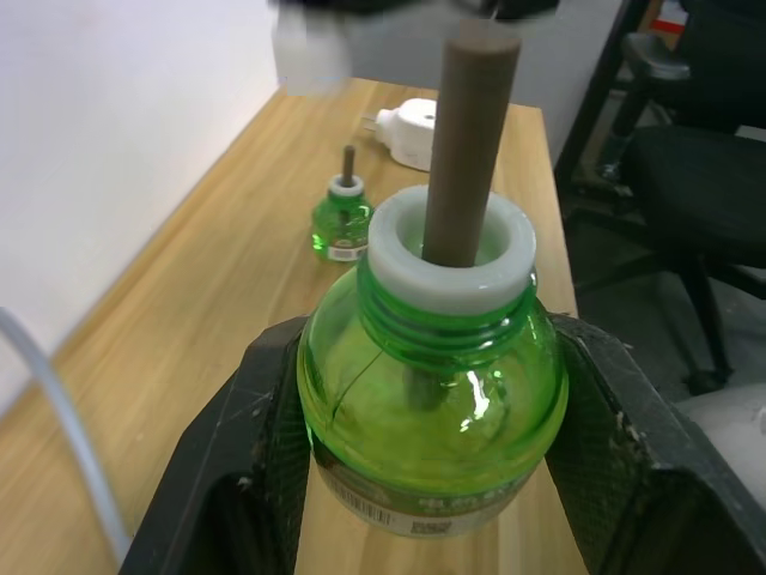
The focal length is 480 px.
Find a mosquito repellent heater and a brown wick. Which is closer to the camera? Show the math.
Mosquito repellent heater: pixel (412, 128), depth: about 39.9 cm
Brown wick: pixel (468, 144), depth: about 5.5 cm
Compare the depths: 5.5 < 39.9
Closer: brown wick
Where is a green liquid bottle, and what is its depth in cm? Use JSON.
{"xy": [430, 412], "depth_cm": 6.5}
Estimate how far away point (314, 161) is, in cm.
43.2
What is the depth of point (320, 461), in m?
0.076
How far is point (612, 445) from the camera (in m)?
0.063
